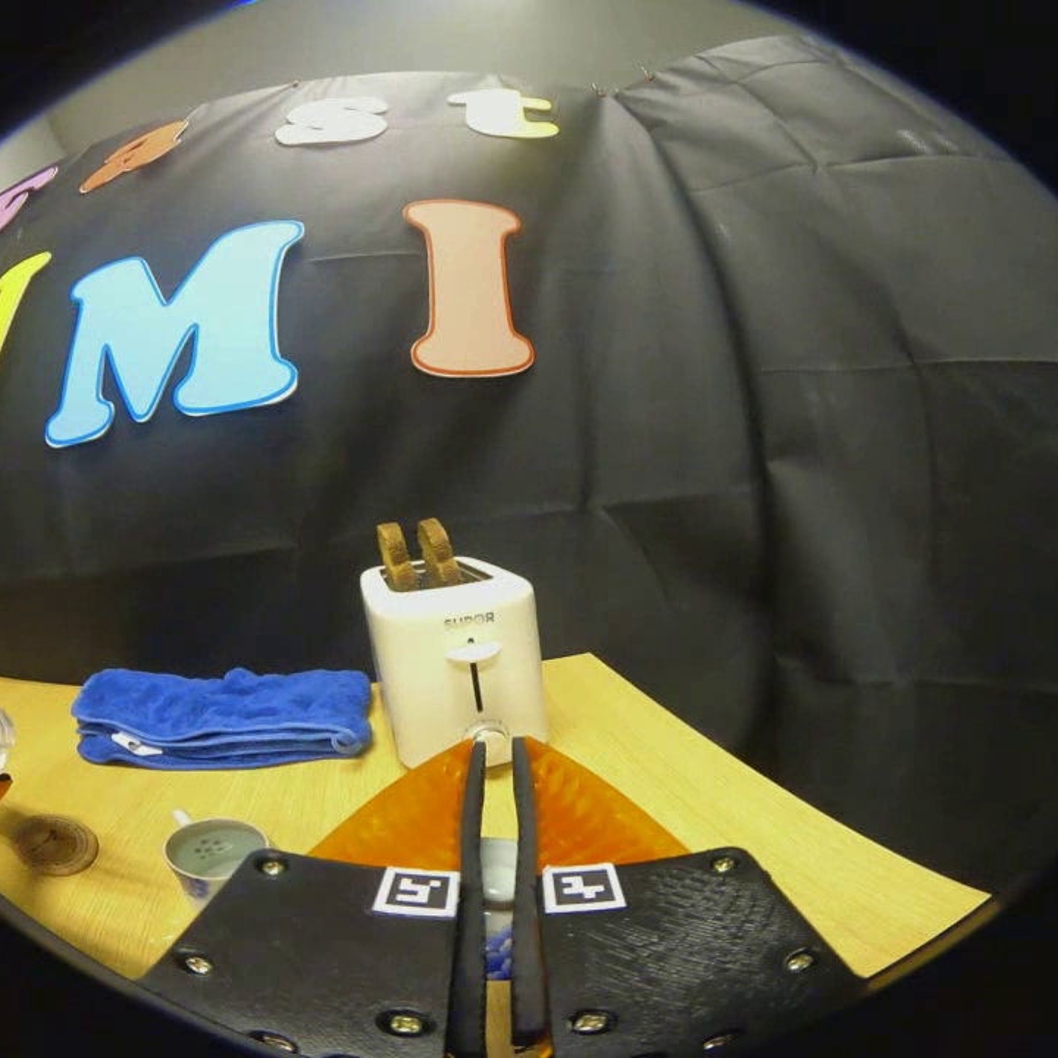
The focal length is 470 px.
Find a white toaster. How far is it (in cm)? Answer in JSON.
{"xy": [454, 634], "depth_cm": 31.1}
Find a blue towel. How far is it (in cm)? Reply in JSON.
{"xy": [238, 722], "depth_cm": 35.1}
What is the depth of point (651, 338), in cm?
55.6
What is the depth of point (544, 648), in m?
0.58
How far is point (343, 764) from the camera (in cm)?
34.1
